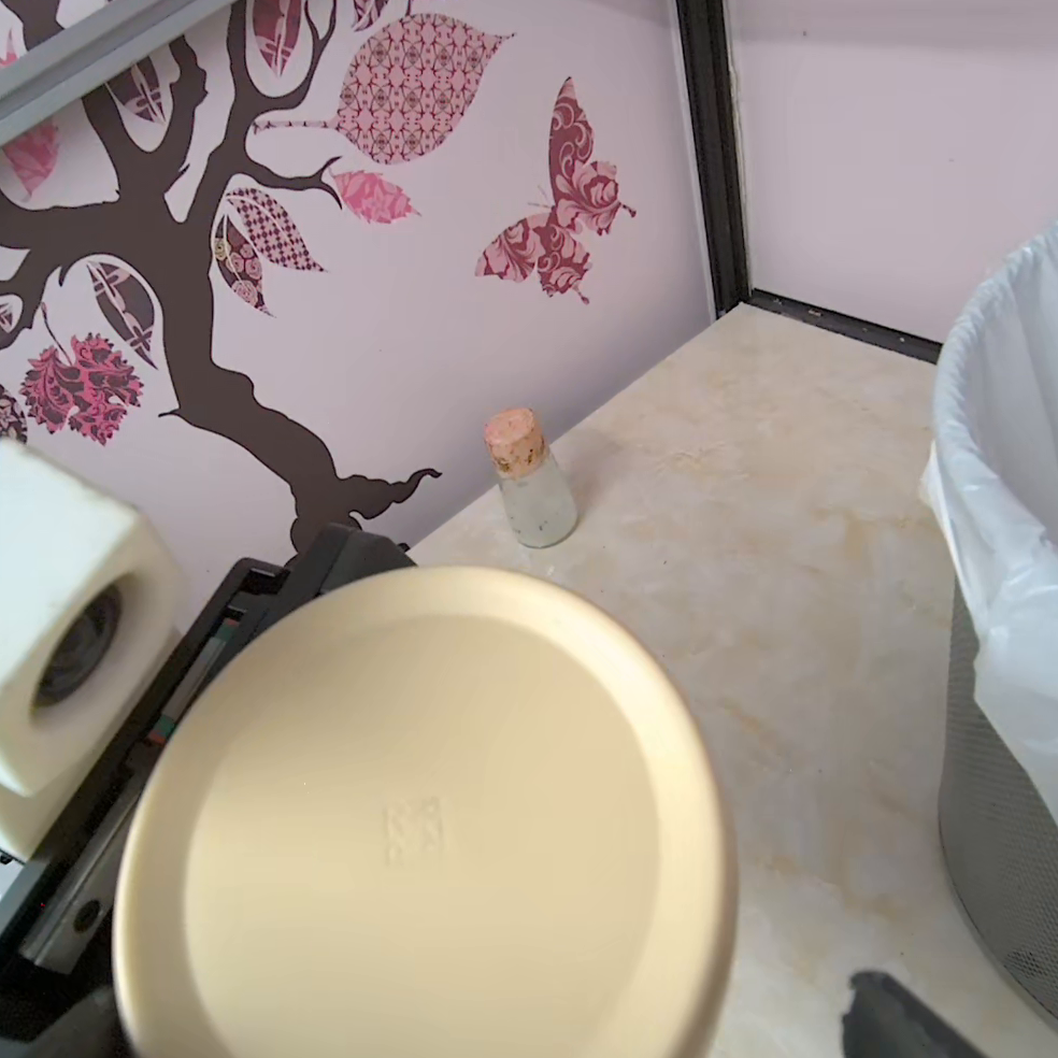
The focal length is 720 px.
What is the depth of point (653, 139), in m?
0.720
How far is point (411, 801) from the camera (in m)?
0.097
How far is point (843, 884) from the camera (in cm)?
41.6
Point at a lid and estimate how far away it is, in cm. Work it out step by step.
Location: (424, 897)
Edge pixels: (115, 914), (734, 914)
Apparent size = 734 − 115 = 619 px
Physical size ≈ 7.7 cm
Distance from the camera = focal length × physical size / apparent size = 720 × 7.7 / 619 = 9.0 cm
